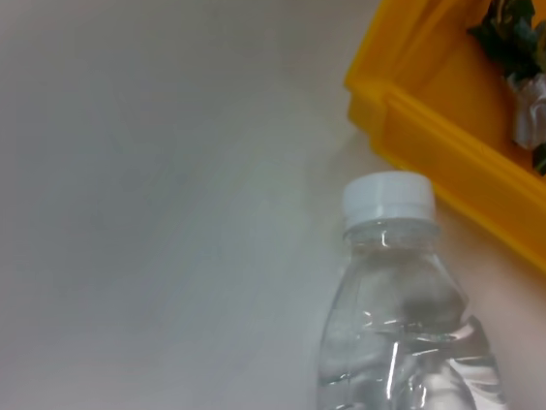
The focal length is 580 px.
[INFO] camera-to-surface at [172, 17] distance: 0.276 meters
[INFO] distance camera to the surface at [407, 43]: 0.195 meters
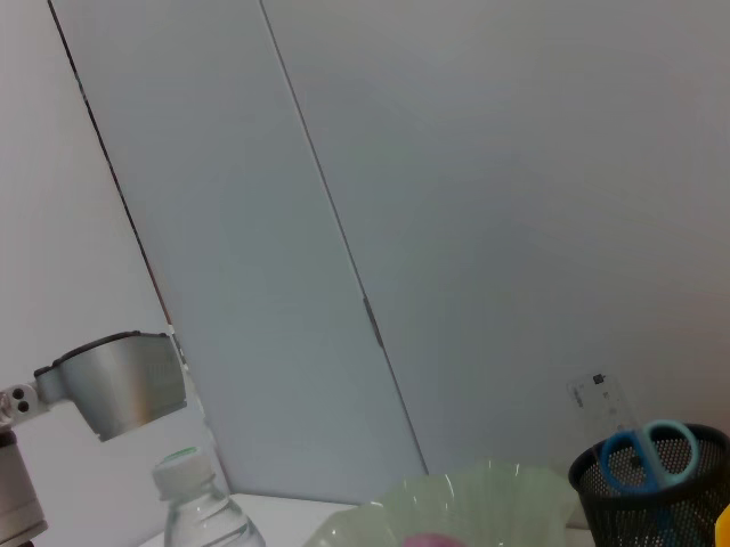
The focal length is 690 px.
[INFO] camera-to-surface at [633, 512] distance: 0.333 meters
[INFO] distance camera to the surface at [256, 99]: 0.655 meters
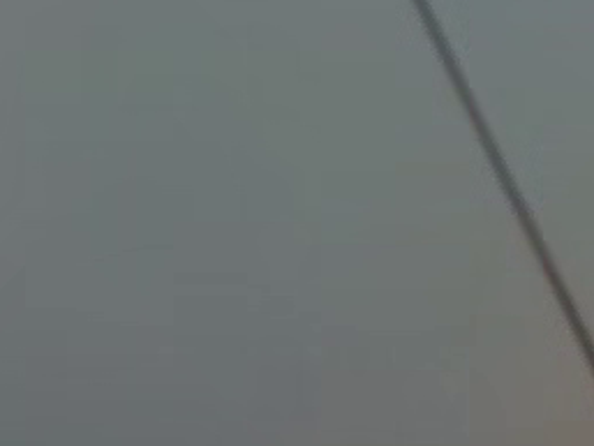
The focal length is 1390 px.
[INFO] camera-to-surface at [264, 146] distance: 0.435 meters
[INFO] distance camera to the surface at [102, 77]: 0.453 meters
